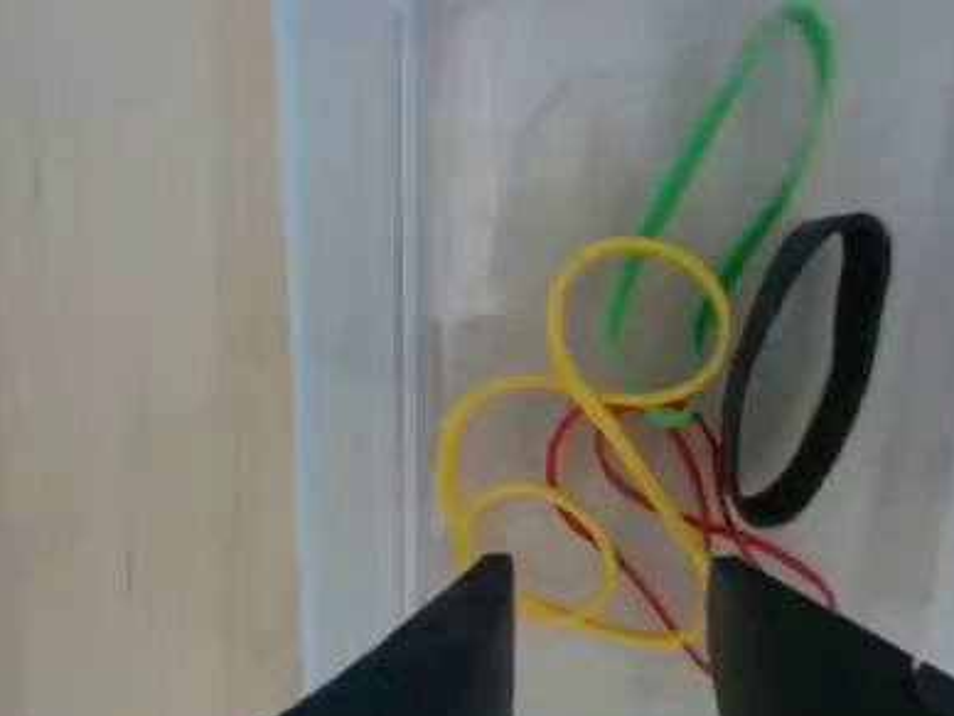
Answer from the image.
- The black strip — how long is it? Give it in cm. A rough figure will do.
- 6 centimeters
